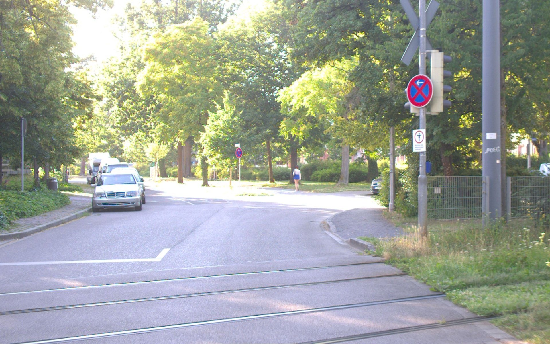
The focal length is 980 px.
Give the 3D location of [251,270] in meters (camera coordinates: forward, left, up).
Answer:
(13.94, 0.31, -1.44)

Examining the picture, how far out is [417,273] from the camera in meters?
13.2

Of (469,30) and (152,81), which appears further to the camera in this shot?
(152,81)

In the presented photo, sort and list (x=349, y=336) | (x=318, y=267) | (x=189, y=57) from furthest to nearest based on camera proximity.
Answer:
(x=189, y=57), (x=318, y=267), (x=349, y=336)

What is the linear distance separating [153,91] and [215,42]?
23.3 ft

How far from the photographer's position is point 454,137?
79.7ft

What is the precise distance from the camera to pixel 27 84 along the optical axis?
37.2 m

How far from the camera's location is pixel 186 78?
260ft

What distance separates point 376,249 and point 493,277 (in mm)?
4650

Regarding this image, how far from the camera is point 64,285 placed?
12.2 metres

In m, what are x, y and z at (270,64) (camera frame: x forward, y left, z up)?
(76.24, 0.20, 8.02)

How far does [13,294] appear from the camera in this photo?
11.4 metres

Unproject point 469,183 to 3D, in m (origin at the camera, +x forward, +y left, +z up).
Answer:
(26.04, -5.20, -0.40)

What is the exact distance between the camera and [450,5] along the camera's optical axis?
20.4 meters

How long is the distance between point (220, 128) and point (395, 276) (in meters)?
53.0

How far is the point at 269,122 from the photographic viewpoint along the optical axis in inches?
2938

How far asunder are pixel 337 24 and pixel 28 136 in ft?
58.0

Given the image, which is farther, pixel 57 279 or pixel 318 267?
pixel 318 267

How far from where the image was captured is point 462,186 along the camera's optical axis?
2527 centimetres

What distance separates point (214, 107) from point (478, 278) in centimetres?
6519

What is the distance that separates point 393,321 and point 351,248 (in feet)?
28.5

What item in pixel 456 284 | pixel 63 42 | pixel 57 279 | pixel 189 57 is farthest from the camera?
pixel 189 57

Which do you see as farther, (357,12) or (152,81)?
(152,81)
